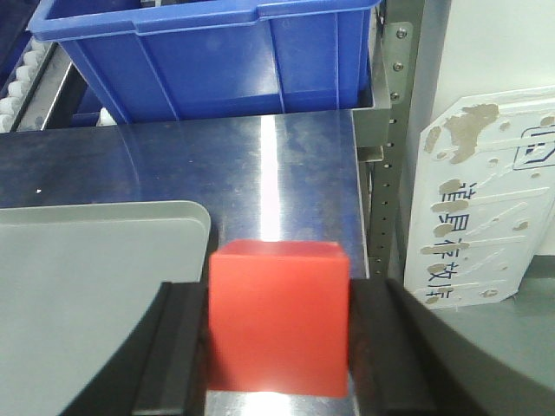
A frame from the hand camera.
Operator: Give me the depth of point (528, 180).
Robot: ~85.3 cm
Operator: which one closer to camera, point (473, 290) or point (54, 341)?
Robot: Point (54, 341)
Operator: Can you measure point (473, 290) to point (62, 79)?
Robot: ~105.1 cm
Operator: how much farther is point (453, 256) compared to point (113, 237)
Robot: ~60.8 cm
